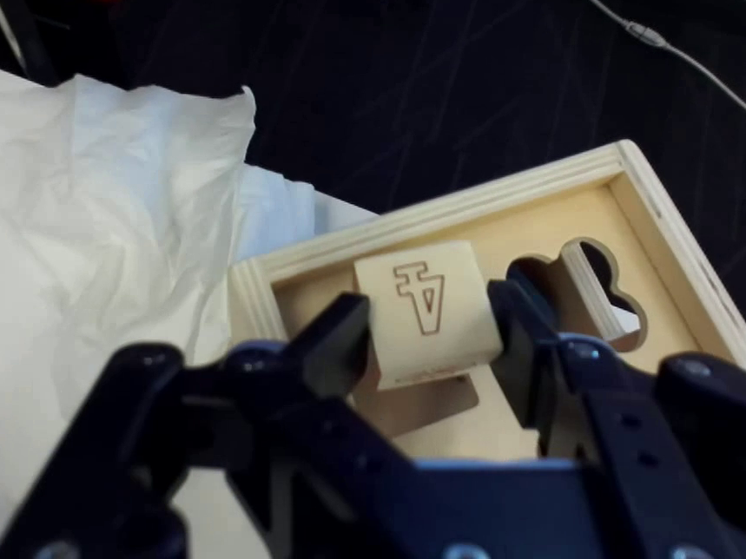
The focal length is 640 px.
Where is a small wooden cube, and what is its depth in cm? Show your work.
Pixel: (413, 281)
Edge pixels: (415, 247), (443, 379)
Span in the image = √((443 − 415)² + (379 − 247)²) = 135 px
True span ≈ 3.4 cm
Depth = focal length × true span ÷ span in the image = 640 × 3.4 ÷ 135 = 16.1 cm
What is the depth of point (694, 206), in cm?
136.2
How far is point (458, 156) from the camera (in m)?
1.344
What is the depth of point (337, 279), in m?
0.190
